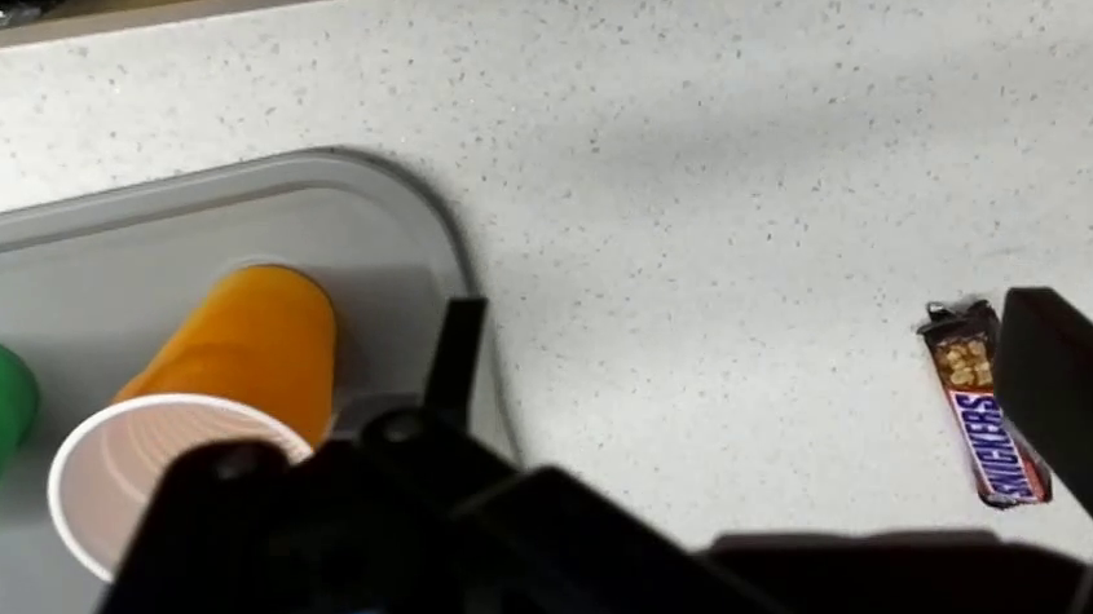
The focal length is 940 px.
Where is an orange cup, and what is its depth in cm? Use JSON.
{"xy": [233, 381], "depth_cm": 31.5}
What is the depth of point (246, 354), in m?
0.336
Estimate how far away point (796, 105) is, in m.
0.395
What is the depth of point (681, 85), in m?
0.388
